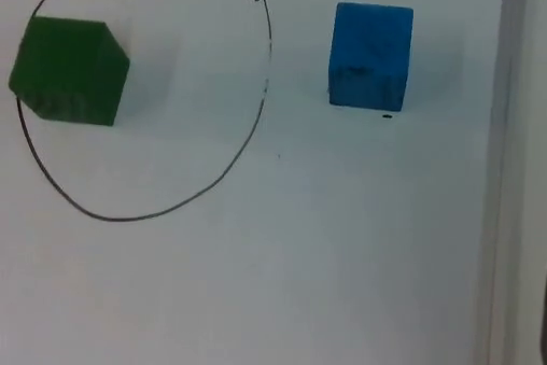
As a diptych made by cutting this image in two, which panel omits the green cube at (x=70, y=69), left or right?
right

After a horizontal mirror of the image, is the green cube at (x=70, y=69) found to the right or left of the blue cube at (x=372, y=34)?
right

